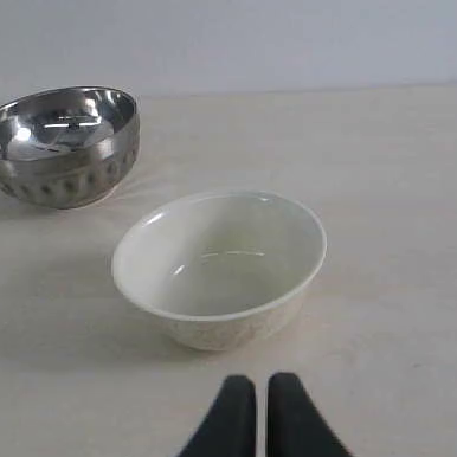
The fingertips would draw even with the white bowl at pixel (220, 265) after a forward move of 28.3 cm.
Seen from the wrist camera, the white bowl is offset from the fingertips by 2.6 cm left.
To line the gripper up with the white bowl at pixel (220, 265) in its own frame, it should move 2.6 cm left and 7.6 cm down.
